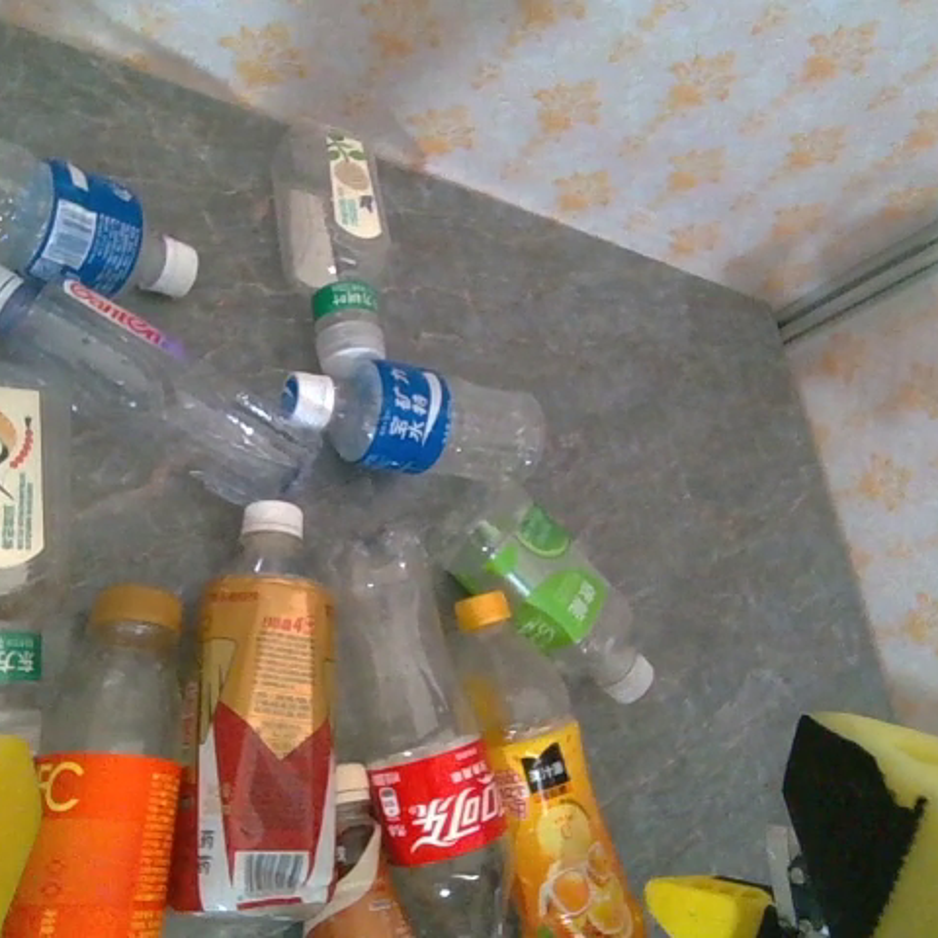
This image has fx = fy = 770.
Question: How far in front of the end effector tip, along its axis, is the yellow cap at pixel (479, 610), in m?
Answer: 0.286 m

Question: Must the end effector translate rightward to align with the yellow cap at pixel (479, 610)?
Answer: Yes

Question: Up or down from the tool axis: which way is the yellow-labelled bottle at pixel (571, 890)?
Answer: Down

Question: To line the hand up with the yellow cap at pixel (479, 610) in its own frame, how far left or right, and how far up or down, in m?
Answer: Right by 0.040 m, down by 0.187 m

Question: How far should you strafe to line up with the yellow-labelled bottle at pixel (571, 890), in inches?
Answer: Right by 3.2 in

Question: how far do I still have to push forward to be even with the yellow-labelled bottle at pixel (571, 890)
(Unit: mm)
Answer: 183 mm

